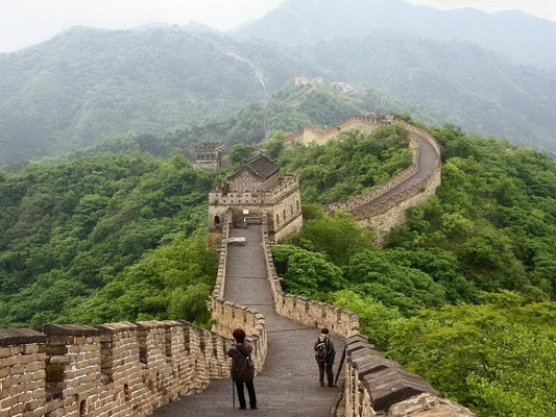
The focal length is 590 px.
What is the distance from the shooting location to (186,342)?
10546mm

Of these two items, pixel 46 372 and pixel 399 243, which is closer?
pixel 46 372

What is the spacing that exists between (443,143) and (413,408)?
49.0m

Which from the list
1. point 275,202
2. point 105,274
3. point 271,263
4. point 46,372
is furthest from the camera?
point 105,274

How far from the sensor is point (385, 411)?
199 inches

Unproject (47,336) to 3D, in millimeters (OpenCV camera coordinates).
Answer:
(-2364, 1311, 6110)

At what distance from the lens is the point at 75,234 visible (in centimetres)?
5758

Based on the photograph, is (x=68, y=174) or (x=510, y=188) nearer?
(x=510, y=188)

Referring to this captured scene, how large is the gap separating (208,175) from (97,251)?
53.4ft

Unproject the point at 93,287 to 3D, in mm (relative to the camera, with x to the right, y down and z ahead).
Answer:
(-13861, 5914, 44687)

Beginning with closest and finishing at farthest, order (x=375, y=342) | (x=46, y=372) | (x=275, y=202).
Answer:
1. (x=46, y=372)
2. (x=375, y=342)
3. (x=275, y=202)

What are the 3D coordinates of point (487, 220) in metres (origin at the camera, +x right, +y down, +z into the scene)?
(14.44, 0.83, 40.62)

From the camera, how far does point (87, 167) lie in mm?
72816

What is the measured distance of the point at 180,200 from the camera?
189 feet

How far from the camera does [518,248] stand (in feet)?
119

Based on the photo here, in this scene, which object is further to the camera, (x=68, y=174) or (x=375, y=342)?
(x=68, y=174)

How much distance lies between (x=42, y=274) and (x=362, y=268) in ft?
114

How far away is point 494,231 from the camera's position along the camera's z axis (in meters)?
37.0

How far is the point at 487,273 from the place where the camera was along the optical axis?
3210cm

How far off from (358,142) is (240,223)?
989 inches

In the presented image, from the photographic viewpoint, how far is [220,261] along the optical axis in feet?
74.2

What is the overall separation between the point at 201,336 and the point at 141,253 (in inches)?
1389

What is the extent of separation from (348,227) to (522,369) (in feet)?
61.8
